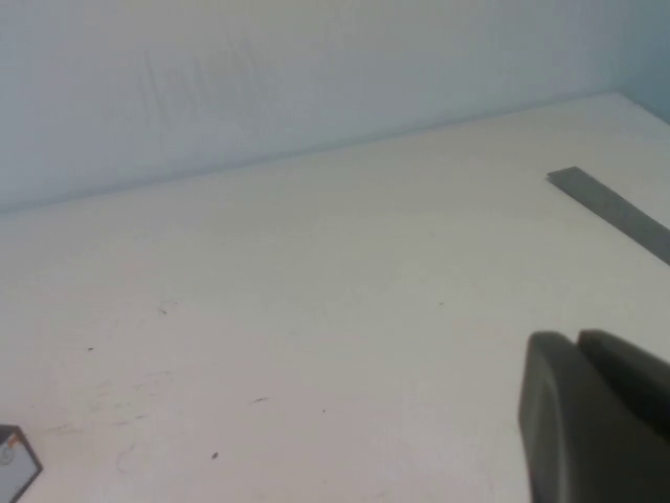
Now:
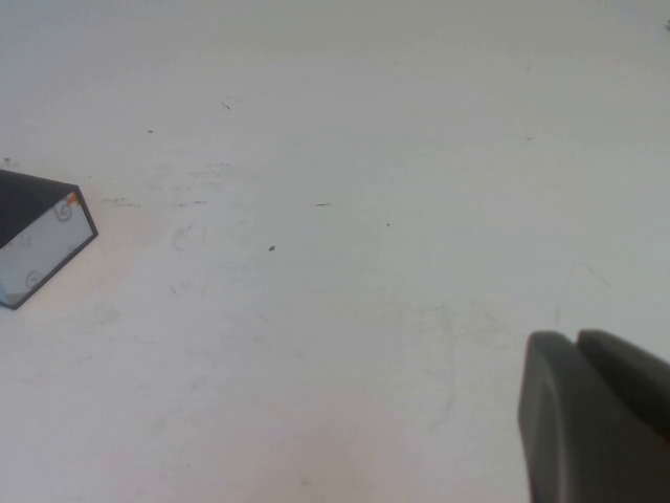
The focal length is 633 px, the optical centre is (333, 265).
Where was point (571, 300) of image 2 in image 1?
[499, 463]
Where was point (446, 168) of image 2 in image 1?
[370, 344]
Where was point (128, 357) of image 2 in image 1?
out of view
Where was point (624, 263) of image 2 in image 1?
hidden
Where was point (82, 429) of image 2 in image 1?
out of view
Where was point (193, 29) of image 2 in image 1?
[126, 240]
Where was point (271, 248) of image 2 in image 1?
[214, 456]
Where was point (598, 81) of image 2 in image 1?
[492, 240]
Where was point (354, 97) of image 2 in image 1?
[280, 286]
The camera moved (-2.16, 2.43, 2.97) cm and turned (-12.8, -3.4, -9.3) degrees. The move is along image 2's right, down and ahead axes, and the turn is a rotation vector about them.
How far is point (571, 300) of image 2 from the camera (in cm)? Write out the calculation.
Match in image 1: (499, 463)
Lens distortion: small
Corrected for the turn = (499, 463) rotated by (12.8, 3.4, 9.3) degrees = (509, 344)
Shift in x = 509 - 571 = -62 px
Pixels from centre = 509 - 333 = 176 px
Depth = (focal length * move right - pixels from centre * move ahead) / shift = (633 * (-2.16) - 176 * 2.97) / (-62) = (-1367.28 - 522.72) / (-62) = -1890 / (-62) = 30.5 cm
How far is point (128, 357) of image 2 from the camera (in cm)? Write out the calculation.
Match in image 1: out of view, so can't triangulate
Estimated depth ≈ 31.0 cm
